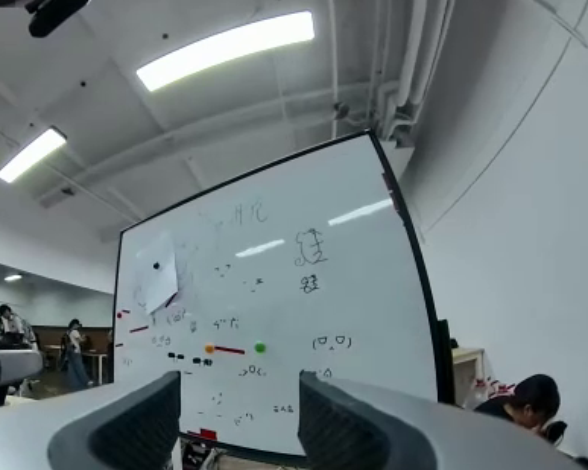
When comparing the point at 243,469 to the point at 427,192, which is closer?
the point at 243,469

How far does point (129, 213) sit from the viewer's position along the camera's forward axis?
137.32 inches

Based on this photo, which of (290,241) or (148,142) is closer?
(290,241)

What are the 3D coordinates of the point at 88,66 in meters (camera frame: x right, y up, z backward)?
(-1.877, 1.772, -1.432)

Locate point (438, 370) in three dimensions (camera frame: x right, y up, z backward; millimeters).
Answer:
(336, -286, -442)

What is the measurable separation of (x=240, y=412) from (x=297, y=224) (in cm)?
56.3

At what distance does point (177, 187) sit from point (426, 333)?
3.664 m

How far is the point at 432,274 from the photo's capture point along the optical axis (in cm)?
285.4

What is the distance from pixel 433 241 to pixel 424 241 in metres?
0.212

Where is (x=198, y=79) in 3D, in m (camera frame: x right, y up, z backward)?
(-0.887, 1.609, -1.983)

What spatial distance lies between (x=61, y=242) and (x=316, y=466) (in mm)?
5131

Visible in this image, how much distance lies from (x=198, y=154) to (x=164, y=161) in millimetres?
471

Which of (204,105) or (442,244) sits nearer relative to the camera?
(204,105)

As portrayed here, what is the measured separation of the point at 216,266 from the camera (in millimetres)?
709

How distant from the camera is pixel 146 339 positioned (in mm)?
691

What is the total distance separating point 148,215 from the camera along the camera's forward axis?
3.735 metres

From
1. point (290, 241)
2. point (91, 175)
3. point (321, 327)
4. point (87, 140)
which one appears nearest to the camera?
point (321, 327)

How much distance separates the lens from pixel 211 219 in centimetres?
78.4

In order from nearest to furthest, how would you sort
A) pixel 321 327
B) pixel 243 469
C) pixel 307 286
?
pixel 321 327 → pixel 307 286 → pixel 243 469

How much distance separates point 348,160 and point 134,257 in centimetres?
94.5

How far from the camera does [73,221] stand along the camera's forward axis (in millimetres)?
3175

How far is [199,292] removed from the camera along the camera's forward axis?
69.3cm

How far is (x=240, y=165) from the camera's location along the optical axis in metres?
3.175
